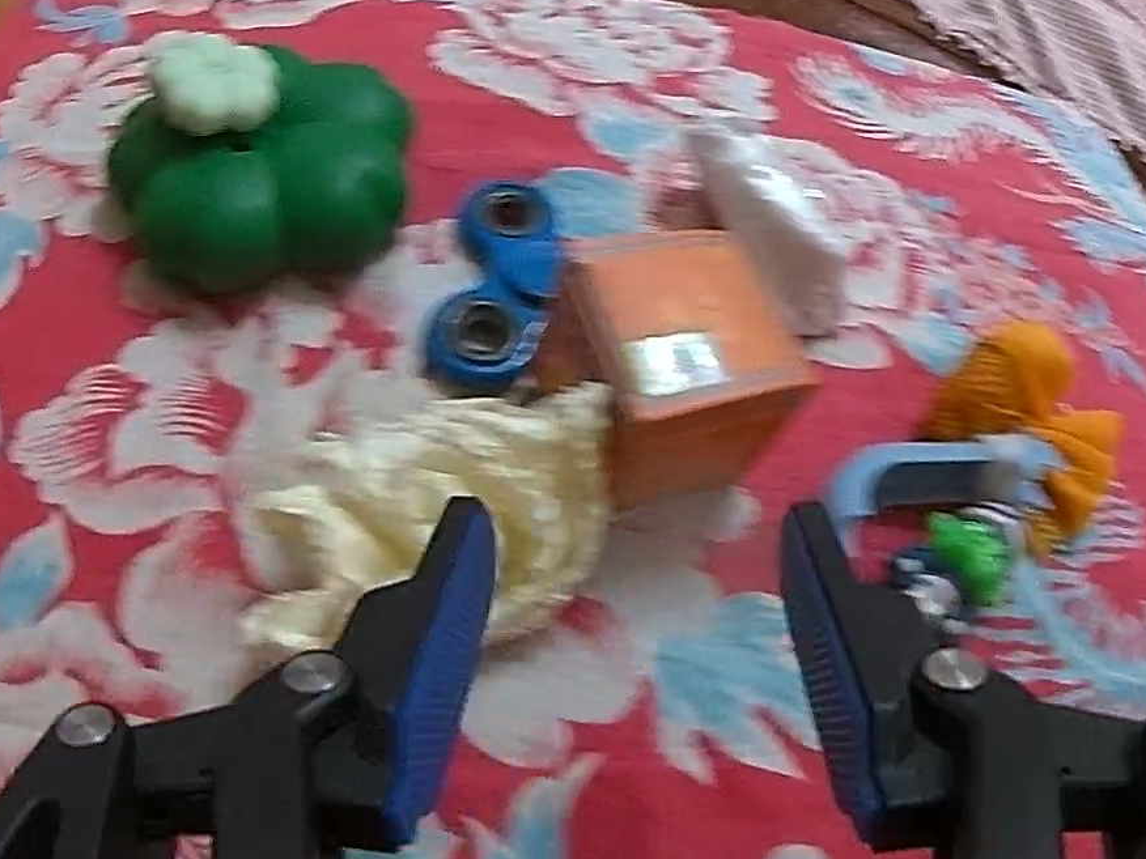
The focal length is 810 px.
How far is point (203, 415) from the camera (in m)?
0.173
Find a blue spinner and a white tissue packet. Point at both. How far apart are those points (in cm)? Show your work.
Blue spinner: at (501, 286), depth: about 21.3 cm
White tissue packet: at (769, 221), depth: about 22.9 cm
Offset across the image: about 7.7 cm
Depth offset = 22.9 - 21.3 = 1.6 cm
Distance = sqrt(offset across the image^2 + depth offset^2) = sqrt(7.7^2 + 1.6^2) = 7.9 cm
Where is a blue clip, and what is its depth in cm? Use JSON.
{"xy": [933, 476], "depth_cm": 19.7}
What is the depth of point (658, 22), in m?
0.338
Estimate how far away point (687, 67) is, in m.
0.321
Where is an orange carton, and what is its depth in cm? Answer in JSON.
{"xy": [691, 365], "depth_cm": 15.6}
